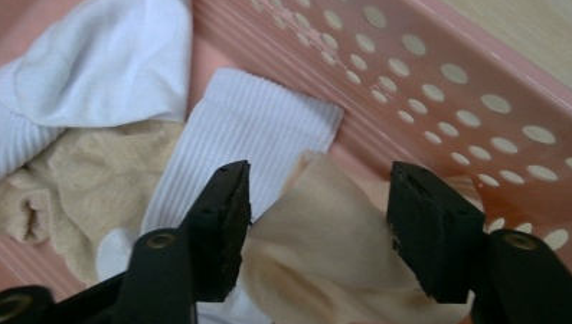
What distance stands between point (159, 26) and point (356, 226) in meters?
0.140

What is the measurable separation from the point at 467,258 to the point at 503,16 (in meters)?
0.155

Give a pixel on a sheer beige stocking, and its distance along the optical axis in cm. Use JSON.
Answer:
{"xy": [326, 258], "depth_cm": 10.3}

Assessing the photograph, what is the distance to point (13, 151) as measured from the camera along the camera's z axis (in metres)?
0.157

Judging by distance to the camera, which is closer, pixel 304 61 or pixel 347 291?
pixel 347 291

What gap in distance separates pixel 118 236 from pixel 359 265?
0.330 feet

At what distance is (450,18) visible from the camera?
8.2 cm

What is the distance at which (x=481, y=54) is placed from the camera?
0.266ft

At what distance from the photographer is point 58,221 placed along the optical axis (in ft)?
0.497

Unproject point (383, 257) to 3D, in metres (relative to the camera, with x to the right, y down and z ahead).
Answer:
(0.028, 0.027, 0.087)

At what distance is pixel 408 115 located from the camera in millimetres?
137

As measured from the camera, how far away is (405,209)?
8.4 centimetres

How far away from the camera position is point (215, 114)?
0.500ft

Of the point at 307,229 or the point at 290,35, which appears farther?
the point at 290,35

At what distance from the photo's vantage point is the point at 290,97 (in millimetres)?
155

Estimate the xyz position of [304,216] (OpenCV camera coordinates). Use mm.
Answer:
(6, 17, 100)

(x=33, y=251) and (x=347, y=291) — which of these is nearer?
(x=347, y=291)

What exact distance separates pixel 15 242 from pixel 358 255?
186 millimetres
